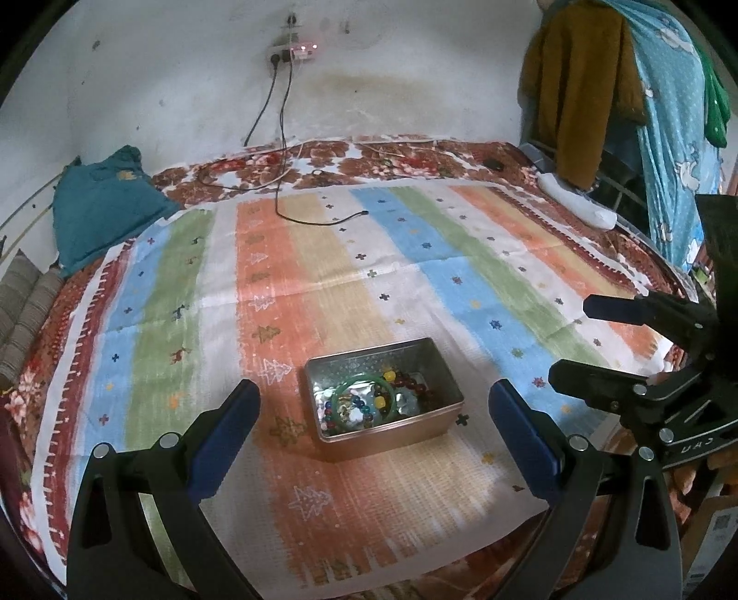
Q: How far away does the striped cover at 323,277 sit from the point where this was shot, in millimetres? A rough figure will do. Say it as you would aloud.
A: Four hundred seventy-five millimetres.
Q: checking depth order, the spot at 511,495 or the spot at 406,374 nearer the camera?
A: The spot at 511,495.
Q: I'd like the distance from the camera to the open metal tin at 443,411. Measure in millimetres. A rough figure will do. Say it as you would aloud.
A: Two hundred forty-eight millimetres.
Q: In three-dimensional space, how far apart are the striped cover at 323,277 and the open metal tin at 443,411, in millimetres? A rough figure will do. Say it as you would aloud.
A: Three hundred nine millimetres.
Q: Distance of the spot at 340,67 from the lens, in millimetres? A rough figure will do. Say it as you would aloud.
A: Seven hundred eighty millimetres.
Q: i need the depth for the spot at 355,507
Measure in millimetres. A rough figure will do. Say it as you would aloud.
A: Two hundred eighteen millimetres.
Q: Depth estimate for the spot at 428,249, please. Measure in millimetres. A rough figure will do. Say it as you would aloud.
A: Five hundred fifty-nine millimetres.
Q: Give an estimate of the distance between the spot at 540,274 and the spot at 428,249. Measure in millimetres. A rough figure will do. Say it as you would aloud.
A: Two hundred fifty-nine millimetres.
